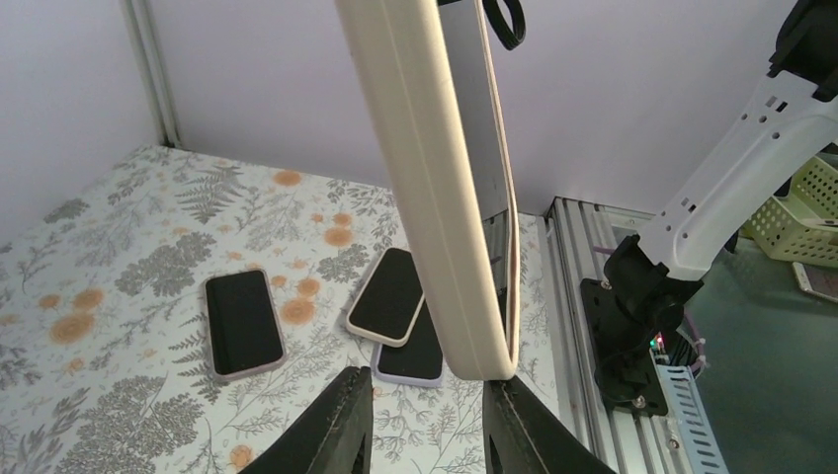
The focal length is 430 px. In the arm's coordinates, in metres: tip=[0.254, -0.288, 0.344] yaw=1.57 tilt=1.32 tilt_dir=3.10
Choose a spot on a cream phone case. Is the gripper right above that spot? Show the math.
Cream phone case: at (391, 27)
Spot straight below the gripper: (429, 390)
Gap right in the picture ≈ -0.013 m
Gap up in the picture ≈ 0.005 m
Picture right, in the arm's axes = (cos(yaw), sin(yaw)) = (cos(1.57), sin(1.57)) = (0.001, 1.000)
Picture up, in the arm's axes = (-sin(yaw), cos(yaw)) = (-1.000, 0.001)
Move = gap right × picture right + gap up × picture up = -0.013 × (0.001, 1.000) + 0.005 × (-1.000, 0.001) = (-0.005, -0.013) m
Target = tip + move = (0.254, -0.288) + (-0.005, -0.013) = (0.249, -0.301) m
Distance to move = √((-0.005)² + (-0.013)²) = 0.014 m
Lined up (within 0.02 m)? 0.014 < 0.02, so yes
